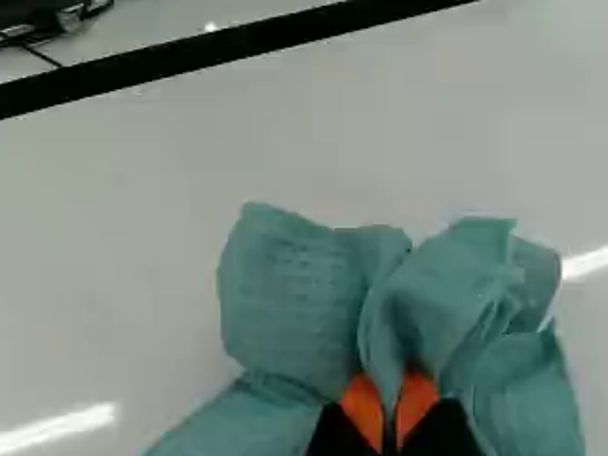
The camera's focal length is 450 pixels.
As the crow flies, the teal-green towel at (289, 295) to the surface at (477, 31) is 11 inches.
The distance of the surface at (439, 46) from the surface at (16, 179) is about 11 inches.
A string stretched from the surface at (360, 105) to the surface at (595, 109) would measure 6 inches.
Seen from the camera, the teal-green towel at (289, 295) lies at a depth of 7 inches.
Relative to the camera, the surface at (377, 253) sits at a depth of 7 inches.
